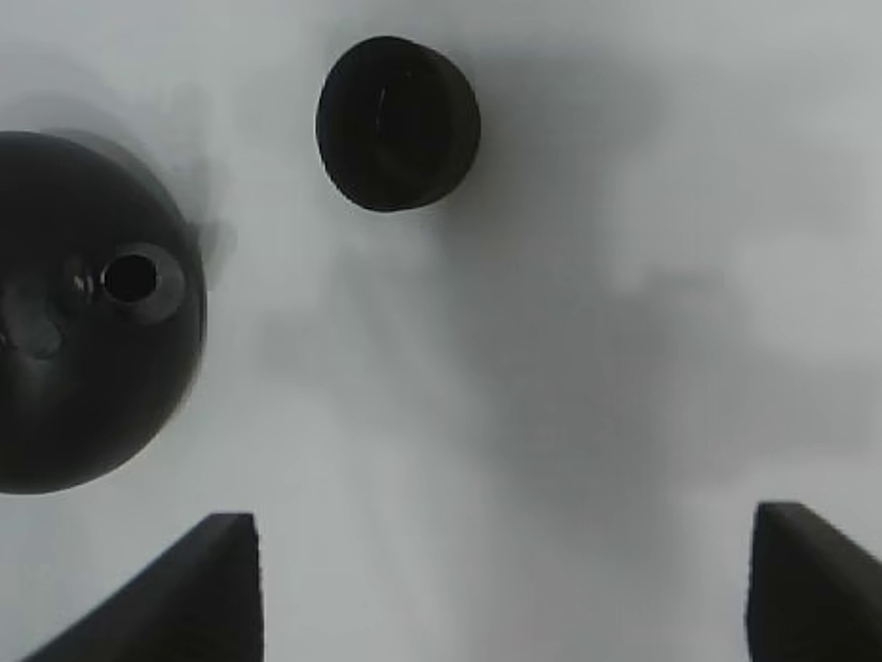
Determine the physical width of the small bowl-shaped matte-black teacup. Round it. 5 centimeters
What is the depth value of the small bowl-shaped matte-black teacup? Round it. 29 centimeters
